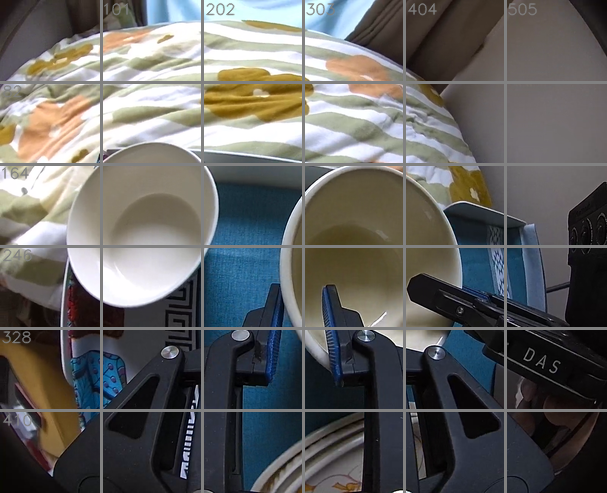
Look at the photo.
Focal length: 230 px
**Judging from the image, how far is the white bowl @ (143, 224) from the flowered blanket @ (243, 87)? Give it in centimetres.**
about 47.9 centimetres

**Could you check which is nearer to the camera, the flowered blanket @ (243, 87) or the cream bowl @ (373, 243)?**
the cream bowl

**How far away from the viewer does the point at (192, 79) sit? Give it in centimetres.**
about 44.3 centimetres

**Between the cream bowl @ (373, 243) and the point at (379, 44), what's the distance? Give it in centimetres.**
about 116.6 centimetres

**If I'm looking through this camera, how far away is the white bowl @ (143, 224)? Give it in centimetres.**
about 15.5 centimetres

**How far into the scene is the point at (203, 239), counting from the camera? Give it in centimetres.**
about 15.5 centimetres

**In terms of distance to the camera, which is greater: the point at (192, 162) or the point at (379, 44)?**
the point at (379, 44)

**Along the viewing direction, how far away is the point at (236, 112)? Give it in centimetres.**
about 45.0 centimetres

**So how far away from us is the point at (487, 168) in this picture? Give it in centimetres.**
about 74.0 centimetres

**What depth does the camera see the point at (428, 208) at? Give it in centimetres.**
about 13.2 centimetres

